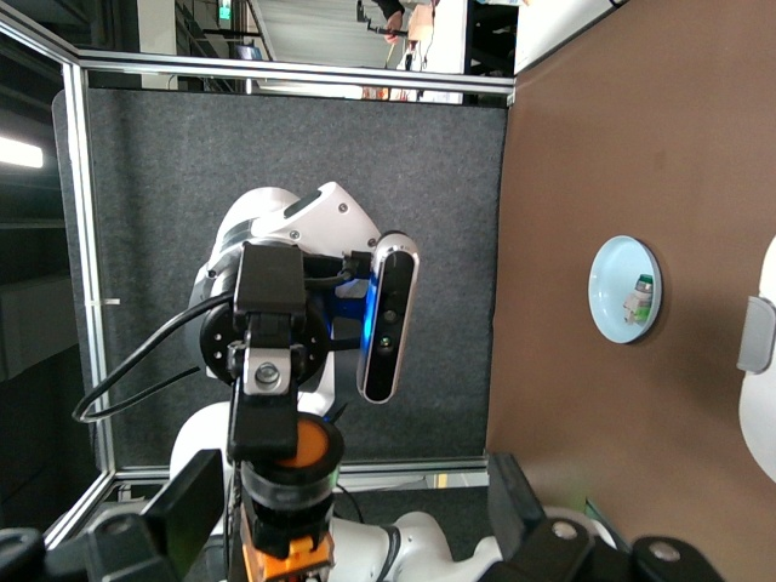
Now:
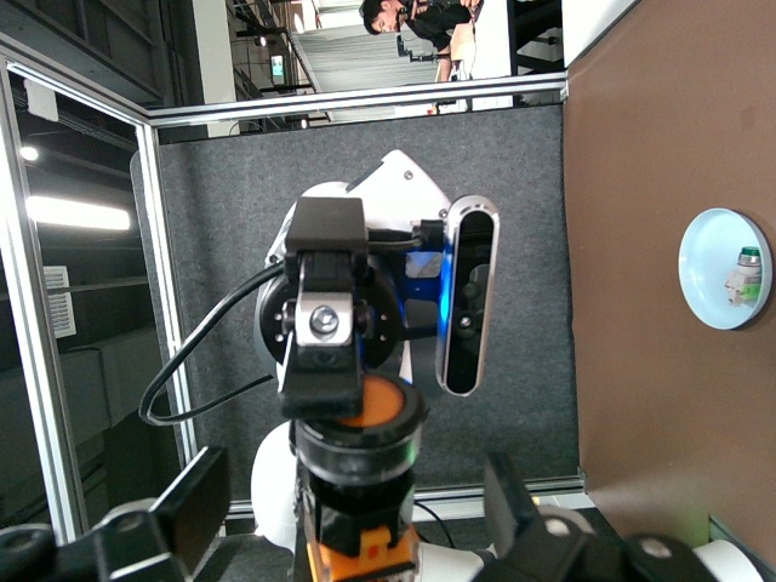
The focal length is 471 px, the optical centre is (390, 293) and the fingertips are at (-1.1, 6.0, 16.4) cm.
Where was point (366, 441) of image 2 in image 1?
[298, 479]
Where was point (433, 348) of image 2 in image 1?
[355, 358]
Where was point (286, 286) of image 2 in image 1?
[228, 313]
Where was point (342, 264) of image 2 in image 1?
[283, 324]
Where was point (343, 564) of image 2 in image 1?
[274, 565]
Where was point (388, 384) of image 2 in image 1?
[316, 427]
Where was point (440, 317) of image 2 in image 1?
[363, 335]
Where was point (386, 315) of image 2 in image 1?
[315, 338]
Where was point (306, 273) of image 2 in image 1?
[252, 330]
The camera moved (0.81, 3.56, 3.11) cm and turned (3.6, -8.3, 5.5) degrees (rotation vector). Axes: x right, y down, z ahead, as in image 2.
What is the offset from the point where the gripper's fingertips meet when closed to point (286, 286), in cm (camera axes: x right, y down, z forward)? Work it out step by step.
In image 1: (228, 313)
Lens distortion: small
Without the rotation = (228, 313) rotated by (-3.6, 8.3, -5.5) degrees = (304, 353)
Disparity in y = 353 - 286 = 67 px
Pixels from centre = 353 - 293 = 60 px
Depth = (focal length * move down - pixels from centre * move ahead) / disparity = (471 * 3.56 - 60 * 3.11) / 67 = (1676.76 - 186.6) / 67 = 1490.16 / 67 = 22.2 cm
Right of the camera = (x - centre x) * depth / focal length = (286 - 390) * 22.2 / 471 = -4.9 cm
Down from the camera = (y - centre y) * depth / focal length = (286 - 293) * 22.2 / 471 = -0.3 cm
Offset = (right, down, depth) - fingertips = (-4.9, -0.3, 22.2) - (-1.1, 6.0, 16.4) = (-3.8, -6.3, 5.8) cm
Between the fingers? no
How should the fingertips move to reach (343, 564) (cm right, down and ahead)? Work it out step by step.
In image 1: (274, 565)
Lens distortion: small
Without the rotation = (274, 565) rotated by (-3.6, 8.3, -5.5) degrees = (369, 607)
Disparity in y = 607 - 564 = 43 px
Pixels from centre = 607 - 293 = 314 px
Depth = (focal length * move down - pixels from centre * move ahead) / disparity = (471 * 3.56 - 314 * 3.11) / 43 = (1676.76 - 976.54) / 43 = 700.22 / 43 = 16.3 cm
Right of the camera = (x - centre x) * depth / focal length = (343 - 390) * 16.3 / 471 = -1.6 cm
Down from the camera = (y - centre y) * depth / focal length = (564 - 293) * 16.3 / 471 = 9.4 cm
Offset = (right, down, depth) - fingertips = (-1.6, 9.4, 16.3) - (-1.1, 6.0, 16.4) = (-0.5, 3.4, -0.1) cm
Between the fingers? no
